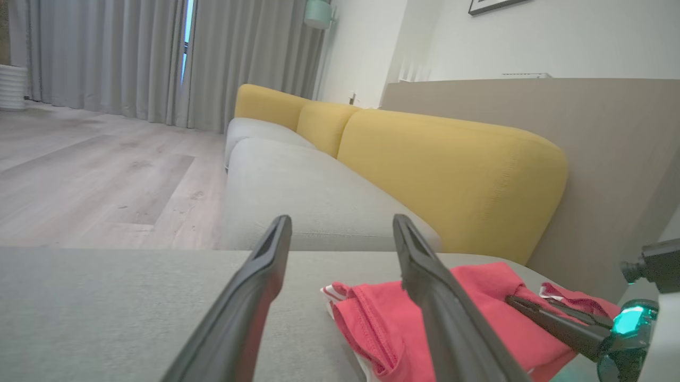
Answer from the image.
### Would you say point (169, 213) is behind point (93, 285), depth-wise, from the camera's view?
yes

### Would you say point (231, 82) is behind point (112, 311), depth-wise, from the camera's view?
yes

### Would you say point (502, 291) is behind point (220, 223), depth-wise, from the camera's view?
no

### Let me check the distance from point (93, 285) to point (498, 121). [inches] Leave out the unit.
47.9

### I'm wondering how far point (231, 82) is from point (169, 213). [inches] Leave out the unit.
99.8

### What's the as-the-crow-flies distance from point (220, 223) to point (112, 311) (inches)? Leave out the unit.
39.1

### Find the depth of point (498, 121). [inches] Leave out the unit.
39.6

